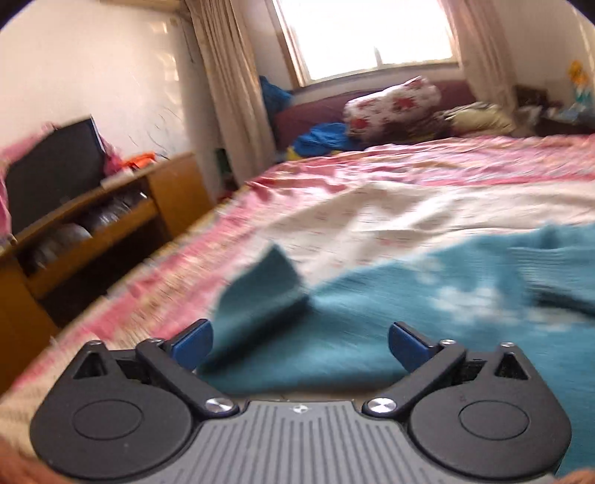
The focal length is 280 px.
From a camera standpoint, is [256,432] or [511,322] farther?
[511,322]

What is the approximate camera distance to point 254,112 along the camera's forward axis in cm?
198.1

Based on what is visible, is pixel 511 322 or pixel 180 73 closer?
pixel 511 322

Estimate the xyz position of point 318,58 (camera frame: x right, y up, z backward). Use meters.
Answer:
(0.169, 1.753, -1.964)

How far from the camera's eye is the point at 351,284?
263mm

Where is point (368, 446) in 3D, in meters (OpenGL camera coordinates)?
(0.014, -0.039, -0.047)

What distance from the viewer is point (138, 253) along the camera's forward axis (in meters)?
1.021

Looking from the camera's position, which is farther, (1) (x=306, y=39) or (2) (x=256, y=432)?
(1) (x=306, y=39)

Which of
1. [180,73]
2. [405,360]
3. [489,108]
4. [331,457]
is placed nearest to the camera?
[331,457]

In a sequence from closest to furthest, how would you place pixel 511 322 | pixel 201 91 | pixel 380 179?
pixel 511 322 < pixel 380 179 < pixel 201 91

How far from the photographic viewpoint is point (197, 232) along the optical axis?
677mm

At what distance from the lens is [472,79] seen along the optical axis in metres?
1.410

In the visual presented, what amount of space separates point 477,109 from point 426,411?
1.792 m

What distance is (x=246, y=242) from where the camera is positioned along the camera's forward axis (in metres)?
0.483

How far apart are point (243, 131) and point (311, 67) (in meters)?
0.869

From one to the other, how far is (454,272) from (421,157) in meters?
0.615

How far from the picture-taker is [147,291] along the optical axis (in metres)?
0.404

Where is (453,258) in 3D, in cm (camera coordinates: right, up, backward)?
(15.5, -0.1, -24.9)

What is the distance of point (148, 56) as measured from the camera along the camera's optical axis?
141.9 cm

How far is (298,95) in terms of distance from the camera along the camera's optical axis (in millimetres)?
2062

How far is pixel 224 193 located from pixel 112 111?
1209 mm

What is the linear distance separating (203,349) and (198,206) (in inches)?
49.99

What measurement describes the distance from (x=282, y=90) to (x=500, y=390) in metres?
2.421
